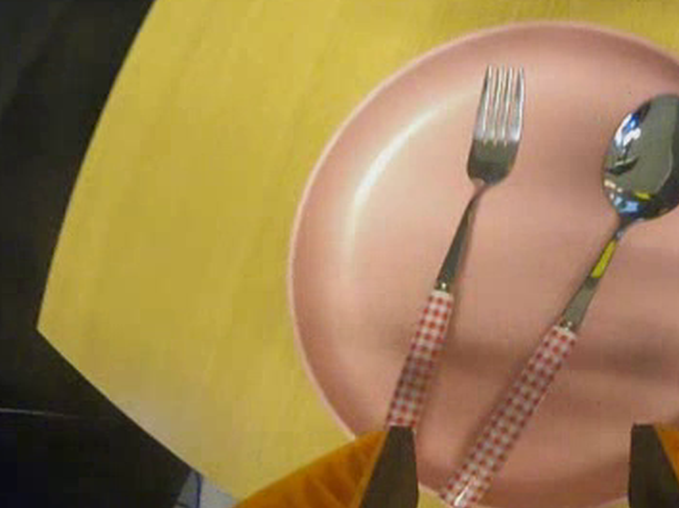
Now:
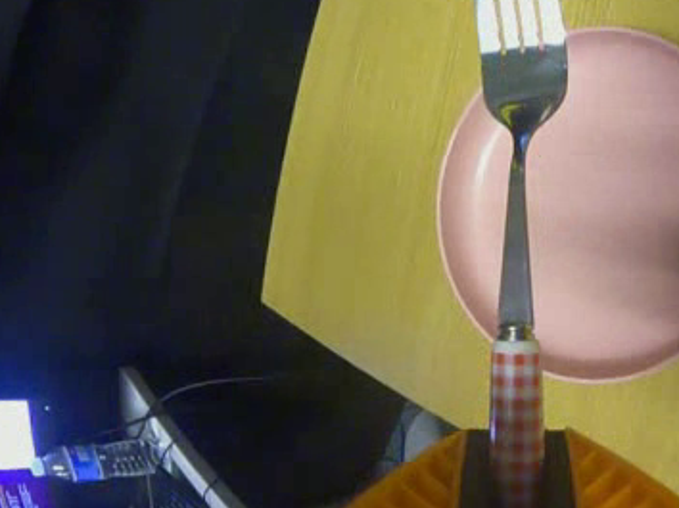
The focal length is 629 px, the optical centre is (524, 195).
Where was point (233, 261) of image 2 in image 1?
[13, 271]
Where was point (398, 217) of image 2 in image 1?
[223, 241]
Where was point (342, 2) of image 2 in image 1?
out of view
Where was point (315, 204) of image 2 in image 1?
[117, 210]
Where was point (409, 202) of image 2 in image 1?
[242, 222]
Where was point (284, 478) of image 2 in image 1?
out of view
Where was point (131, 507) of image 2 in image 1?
out of view
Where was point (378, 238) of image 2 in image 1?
[193, 266]
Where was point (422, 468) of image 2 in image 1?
on the gripper
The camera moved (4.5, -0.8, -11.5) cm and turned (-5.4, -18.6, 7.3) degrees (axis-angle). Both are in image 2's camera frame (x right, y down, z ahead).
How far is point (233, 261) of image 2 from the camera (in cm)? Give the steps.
Match in image 1: (13, 271)
Lens distortion: too large to triangulate
Estimated depth: about 100.9 cm
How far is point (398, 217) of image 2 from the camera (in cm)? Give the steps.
Match in image 1: (223, 241)
Lens distortion: too large to triangulate
Estimated depth: about 49.9 cm
